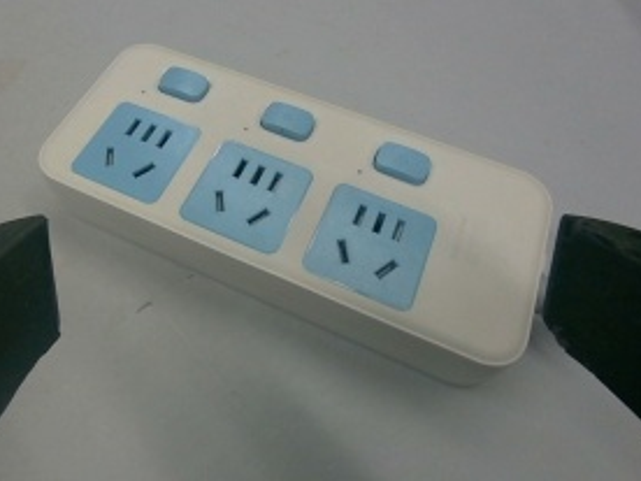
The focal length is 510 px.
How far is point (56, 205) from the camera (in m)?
0.20
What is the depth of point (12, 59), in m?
0.24
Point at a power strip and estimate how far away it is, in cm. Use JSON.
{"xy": [372, 228], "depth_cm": 15.7}
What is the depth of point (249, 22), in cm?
24.7
